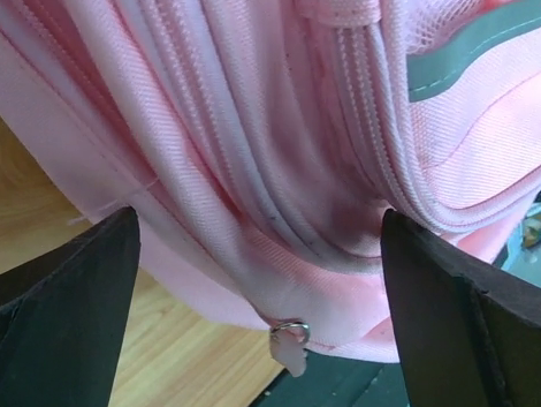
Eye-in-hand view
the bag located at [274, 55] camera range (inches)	4.0
